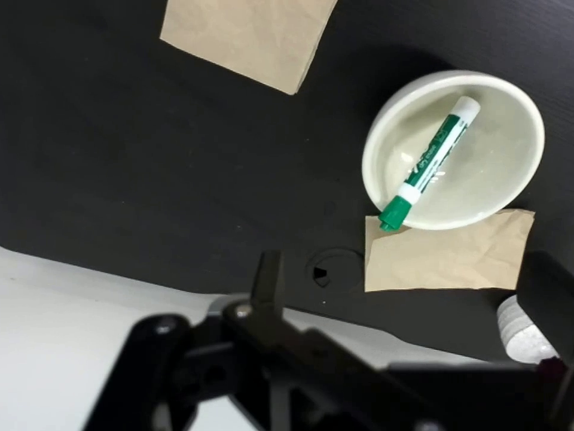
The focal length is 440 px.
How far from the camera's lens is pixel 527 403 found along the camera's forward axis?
8.2cm

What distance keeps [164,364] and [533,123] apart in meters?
0.28

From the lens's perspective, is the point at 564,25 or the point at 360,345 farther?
the point at 360,345

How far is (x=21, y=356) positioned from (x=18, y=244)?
0.659 feet

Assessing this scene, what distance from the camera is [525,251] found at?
44.6cm

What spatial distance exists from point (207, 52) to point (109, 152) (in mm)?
125

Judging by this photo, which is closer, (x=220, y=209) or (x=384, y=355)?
(x=220, y=209)

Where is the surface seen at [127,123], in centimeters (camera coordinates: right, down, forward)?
(-12.7, -7.4, 36.3)

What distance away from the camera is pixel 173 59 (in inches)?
12.98

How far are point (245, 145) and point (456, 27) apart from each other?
7.31 inches

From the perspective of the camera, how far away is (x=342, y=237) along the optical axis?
43.9 centimetres

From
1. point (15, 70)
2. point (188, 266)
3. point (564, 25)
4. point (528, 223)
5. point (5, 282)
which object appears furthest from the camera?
point (5, 282)

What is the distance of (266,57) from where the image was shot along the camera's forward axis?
12.82 inches

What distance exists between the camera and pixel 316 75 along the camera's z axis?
334 millimetres

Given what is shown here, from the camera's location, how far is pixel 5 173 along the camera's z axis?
39.6cm

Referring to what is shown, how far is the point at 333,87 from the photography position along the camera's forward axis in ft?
1.11

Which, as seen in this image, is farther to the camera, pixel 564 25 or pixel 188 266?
pixel 188 266

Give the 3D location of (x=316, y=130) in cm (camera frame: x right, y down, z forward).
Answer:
(2.5, -7.1, 36.3)

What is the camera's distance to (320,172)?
15.34 inches

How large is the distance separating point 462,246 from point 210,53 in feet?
0.98

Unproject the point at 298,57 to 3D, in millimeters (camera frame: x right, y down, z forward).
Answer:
(9, -117, 325)

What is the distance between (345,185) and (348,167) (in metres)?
0.02

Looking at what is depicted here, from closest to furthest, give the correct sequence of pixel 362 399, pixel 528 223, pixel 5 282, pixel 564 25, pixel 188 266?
1. pixel 362 399
2. pixel 564 25
3. pixel 528 223
4. pixel 188 266
5. pixel 5 282
